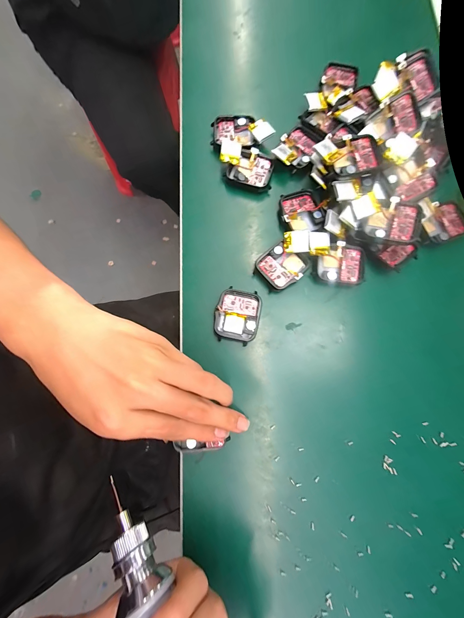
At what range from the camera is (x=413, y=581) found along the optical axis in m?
0.19

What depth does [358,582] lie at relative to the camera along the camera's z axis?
18.6 centimetres

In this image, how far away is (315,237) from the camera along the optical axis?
0.22m

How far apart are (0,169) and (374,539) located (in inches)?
58.43

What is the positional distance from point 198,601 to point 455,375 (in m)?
0.25

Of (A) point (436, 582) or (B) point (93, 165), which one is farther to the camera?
(B) point (93, 165)

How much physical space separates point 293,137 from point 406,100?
0.314ft

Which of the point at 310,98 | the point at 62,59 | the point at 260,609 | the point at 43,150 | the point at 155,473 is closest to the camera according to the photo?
the point at 260,609

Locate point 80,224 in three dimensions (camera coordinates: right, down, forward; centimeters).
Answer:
(-64.6, -35.9, 103.8)

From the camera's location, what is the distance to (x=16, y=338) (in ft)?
0.53

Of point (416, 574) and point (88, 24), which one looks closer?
point (416, 574)

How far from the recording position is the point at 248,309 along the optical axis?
0.22 m

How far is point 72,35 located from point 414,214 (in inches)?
27.38

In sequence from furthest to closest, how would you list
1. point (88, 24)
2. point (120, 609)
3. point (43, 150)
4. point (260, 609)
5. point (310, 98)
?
1. point (43, 150)
2. point (88, 24)
3. point (310, 98)
4. point (260, 609)
5. point (120, 609)

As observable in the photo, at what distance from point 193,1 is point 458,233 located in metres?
0.41

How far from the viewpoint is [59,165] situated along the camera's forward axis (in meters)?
1.06

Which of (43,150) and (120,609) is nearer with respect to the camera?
(120,609)

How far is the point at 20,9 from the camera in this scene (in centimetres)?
46.6

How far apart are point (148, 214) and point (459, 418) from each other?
1.08 m

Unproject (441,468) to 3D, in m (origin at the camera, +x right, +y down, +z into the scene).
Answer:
(0.171, 0.131, 0.199)

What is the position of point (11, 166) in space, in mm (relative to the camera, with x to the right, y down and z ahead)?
(-893, -577, 986)

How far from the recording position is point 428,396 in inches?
8.37

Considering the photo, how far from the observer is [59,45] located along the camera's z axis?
493 mm
